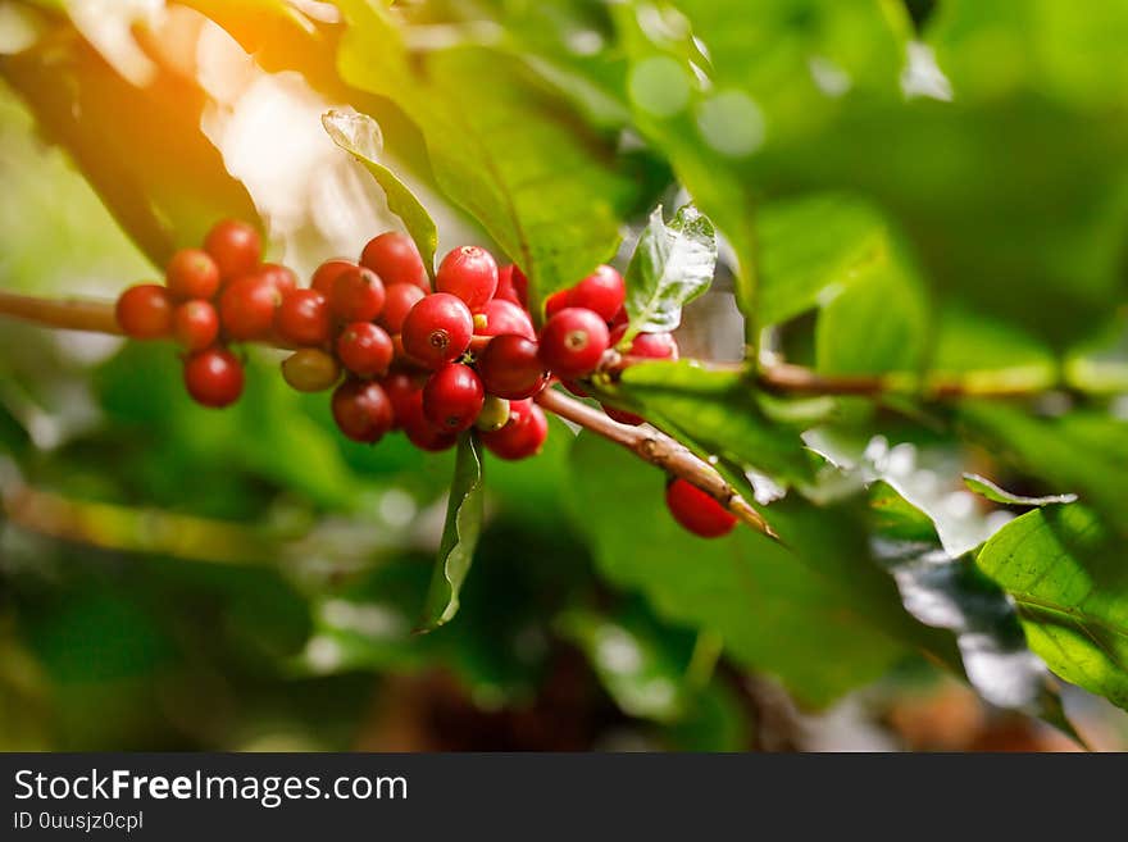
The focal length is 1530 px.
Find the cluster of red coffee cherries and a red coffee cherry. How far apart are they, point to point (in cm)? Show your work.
Cluster of red coffee cherries: at (399, 344), depth ≈ 30.3 cm
Red coffee cherry: at (437, 330), depth ≈ 27.6 cm
Difference across the image ≈ 1.0 cm
Depth difference = 30.3 - 27.6 = 2.7 cm
Distance = sqrt(difference across the image^2 + depth difference^2) = sqrt(1.0^2 + 2.7^2) = 2.9 cm
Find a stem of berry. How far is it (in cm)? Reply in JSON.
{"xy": [656, 453], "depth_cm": 30.4}
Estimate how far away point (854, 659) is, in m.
0.445
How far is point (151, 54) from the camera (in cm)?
36.0
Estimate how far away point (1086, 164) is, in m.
0.213
